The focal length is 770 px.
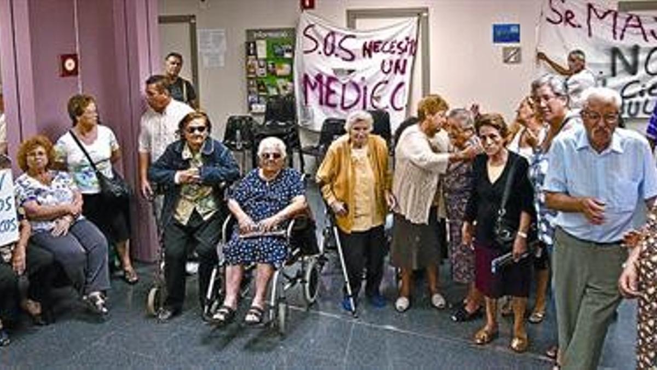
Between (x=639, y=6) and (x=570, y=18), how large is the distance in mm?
620

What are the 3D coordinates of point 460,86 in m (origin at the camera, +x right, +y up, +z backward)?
(1.35, 1.00, -7.85)

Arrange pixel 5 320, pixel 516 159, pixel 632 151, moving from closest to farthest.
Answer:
1. pixel 632 151
2. pixel 516 159
3. pixel 5 320

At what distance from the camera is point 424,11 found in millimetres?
7805

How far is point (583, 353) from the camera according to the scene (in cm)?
289

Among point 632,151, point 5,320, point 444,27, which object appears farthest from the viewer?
point 444,27

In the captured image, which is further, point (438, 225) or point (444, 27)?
point (444, 27)

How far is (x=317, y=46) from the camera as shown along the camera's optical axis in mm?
8102

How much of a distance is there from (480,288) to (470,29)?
4.45m

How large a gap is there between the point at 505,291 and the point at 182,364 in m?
1.62

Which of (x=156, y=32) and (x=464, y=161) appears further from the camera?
(x=156, y=32)

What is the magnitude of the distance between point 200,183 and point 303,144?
3.97m

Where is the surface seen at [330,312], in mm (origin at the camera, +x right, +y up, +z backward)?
(14, -739, -4477)

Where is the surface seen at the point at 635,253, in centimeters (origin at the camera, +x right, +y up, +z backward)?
(97, -22, -244)

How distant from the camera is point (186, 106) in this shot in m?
5.37

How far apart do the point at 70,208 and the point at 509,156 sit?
252 cm

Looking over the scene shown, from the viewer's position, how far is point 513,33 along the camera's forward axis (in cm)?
762

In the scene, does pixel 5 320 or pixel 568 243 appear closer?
pixel 568 243

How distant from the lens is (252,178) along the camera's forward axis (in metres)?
4.38

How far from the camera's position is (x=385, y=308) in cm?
450

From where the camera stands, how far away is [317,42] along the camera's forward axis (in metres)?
8.09

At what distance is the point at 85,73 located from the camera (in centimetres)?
538

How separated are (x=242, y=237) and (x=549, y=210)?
5.57ft
